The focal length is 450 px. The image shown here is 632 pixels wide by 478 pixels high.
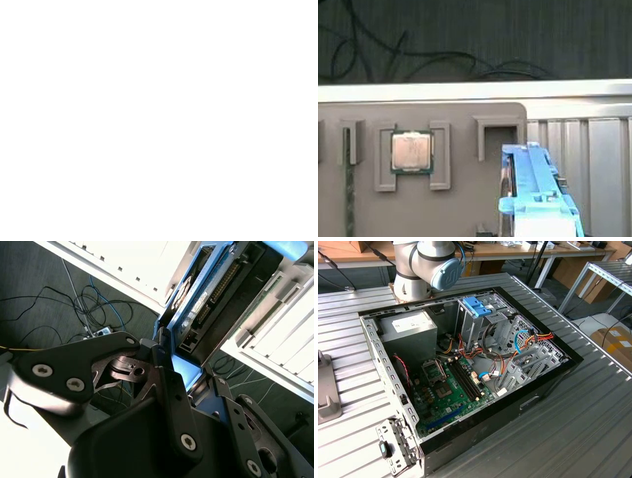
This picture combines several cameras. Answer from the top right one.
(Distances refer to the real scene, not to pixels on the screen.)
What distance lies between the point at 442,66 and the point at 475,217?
0.859 metres

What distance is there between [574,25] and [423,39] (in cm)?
42.3

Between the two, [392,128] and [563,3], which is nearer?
[392,128]

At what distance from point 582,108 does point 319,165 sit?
0.243 m

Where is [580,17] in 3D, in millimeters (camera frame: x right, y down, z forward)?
(298, -285, 1246)

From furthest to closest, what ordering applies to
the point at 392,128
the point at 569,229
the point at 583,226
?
the point at 583,226, the point at 392,128, the point at 569,229

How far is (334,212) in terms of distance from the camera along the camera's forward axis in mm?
413

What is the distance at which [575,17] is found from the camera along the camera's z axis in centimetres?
124.6

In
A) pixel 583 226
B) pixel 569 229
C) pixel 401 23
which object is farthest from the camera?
pixel 401 23

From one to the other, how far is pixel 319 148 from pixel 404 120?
0.075 meters

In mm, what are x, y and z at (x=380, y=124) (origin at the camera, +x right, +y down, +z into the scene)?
(-82, 4, 405)

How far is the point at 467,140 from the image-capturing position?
1.354 ft

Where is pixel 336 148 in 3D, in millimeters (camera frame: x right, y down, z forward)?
(-119, 25, 405)

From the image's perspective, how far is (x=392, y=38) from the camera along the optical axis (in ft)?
4.040

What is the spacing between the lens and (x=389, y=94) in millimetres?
417

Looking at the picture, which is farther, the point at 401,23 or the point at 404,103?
the point at 401,23

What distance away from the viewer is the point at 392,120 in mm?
409

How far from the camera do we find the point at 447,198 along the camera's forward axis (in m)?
0.415

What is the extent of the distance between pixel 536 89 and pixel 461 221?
138mm

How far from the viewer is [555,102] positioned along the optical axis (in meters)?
0.427

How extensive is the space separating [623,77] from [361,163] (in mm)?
1010

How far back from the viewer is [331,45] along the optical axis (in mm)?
1228
